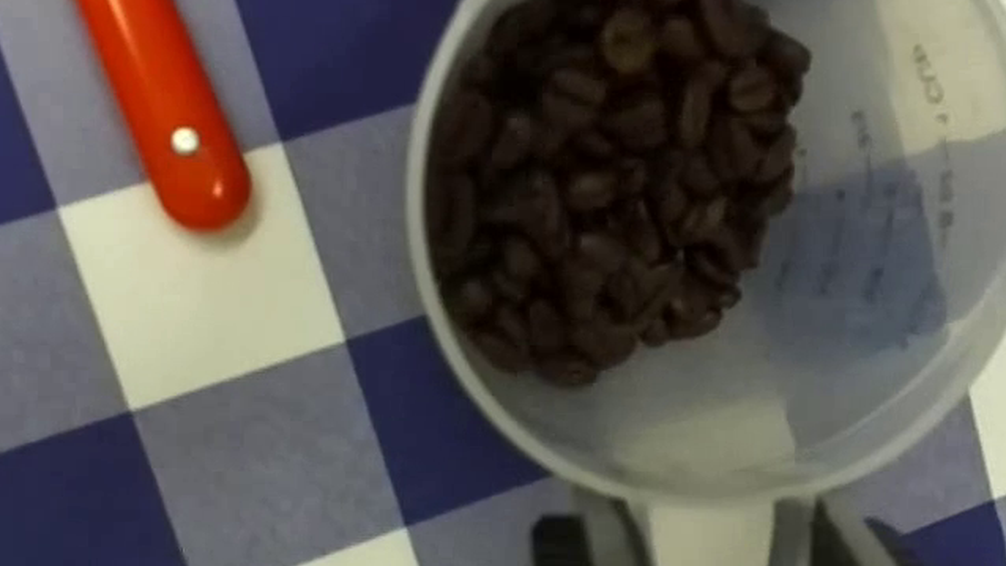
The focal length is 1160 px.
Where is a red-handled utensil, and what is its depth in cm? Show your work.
Position in the image: (145, 54)
Edges: (98, 60), (184, 24)
Apparent span = √((184 − 98)² + (60 − 24)²) = 93 px
Real span ≈ 1.7 cm
Depth = focal length × real span ÷ apparent span = 1160 × 1.7 ÷ 93 = 21.2 cm
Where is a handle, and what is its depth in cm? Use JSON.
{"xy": [719, 560], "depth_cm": 26.0}
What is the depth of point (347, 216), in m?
0.234
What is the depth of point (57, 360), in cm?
22.6
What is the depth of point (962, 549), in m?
0.269
